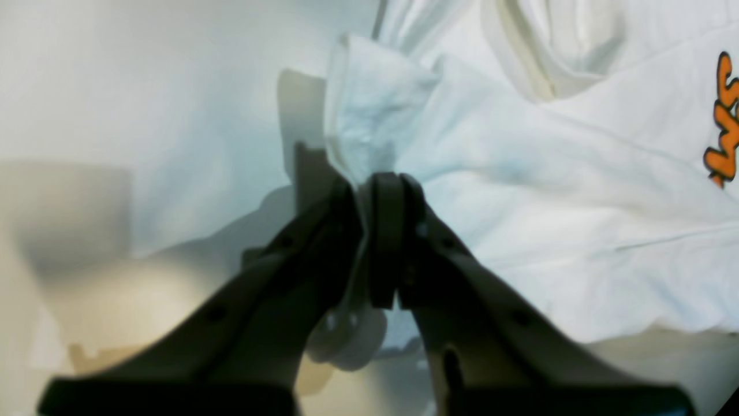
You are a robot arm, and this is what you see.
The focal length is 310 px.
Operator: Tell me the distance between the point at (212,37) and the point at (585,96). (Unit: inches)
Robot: 7 in
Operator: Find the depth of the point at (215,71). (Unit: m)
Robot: 0.13 m
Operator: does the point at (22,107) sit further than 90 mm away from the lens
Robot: Yes
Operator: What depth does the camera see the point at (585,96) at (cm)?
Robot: 16 cm
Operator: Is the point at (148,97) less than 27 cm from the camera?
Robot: Yes
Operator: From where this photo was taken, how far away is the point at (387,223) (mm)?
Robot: 95 mm
